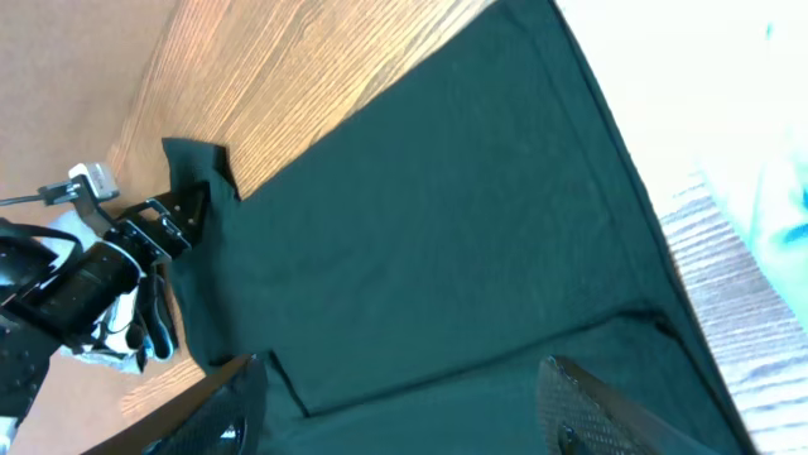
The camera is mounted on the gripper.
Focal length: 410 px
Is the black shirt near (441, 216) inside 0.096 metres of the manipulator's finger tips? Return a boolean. false
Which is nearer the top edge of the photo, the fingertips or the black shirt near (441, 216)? the black shirt near (441, 216)
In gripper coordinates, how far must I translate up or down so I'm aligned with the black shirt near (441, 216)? down by 0.055 metres
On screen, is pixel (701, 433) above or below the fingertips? below
